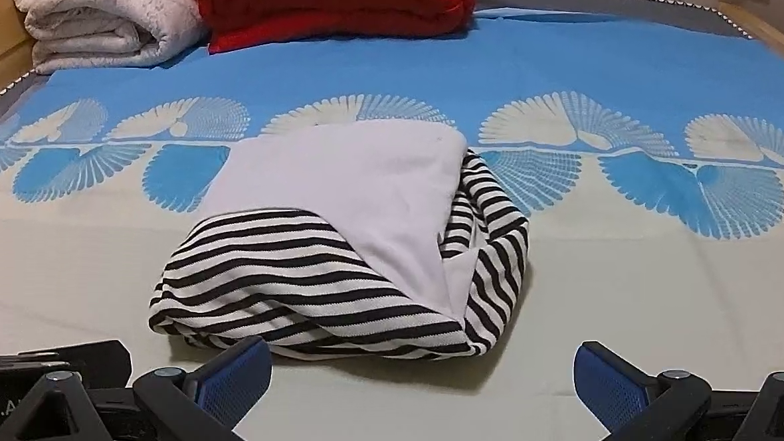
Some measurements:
To place the bed cover at (721,227) at the striped garment at (278,275), the robot would have to move it horizontally to the left in the image.
Left/right direction to push the small garment at (363,236) to the bed cover at (721,227): right.
